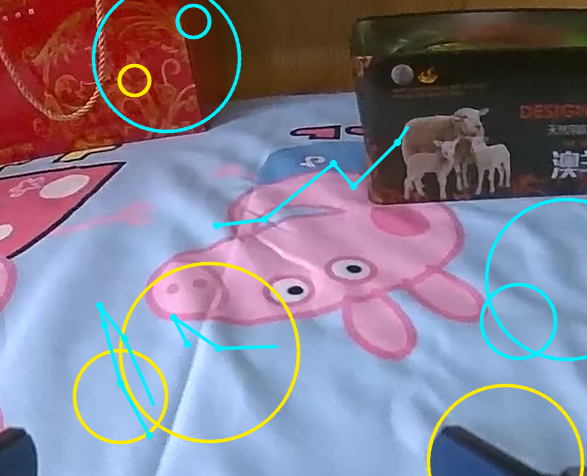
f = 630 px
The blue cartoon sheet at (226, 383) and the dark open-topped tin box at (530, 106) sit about 20 centimeters from each other.
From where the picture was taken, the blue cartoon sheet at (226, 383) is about 23 centimeters away.
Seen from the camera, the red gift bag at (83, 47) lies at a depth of 46 centimeters.
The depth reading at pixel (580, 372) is 21 centimeters.
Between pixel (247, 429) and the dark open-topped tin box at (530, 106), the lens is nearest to pixel (247, 429).
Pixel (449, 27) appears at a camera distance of 40 centimeters.
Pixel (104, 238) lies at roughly 35 centimeters from the camera.
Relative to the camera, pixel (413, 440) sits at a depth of 20 centimeters.
